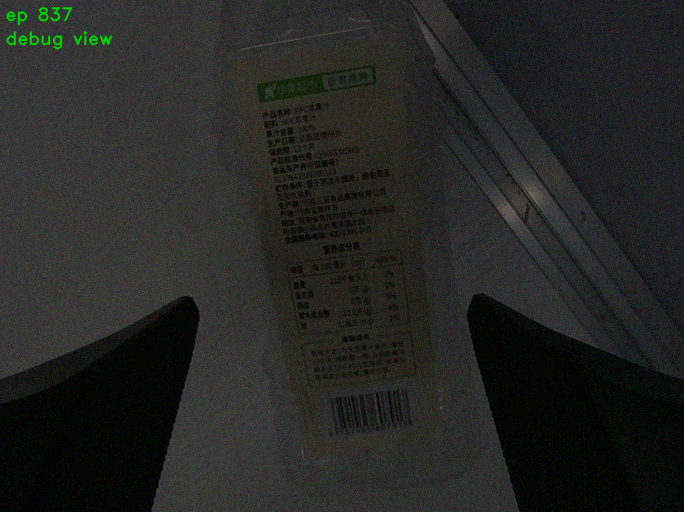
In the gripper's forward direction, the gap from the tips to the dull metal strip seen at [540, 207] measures 0.073 m.
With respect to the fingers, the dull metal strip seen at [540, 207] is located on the right.
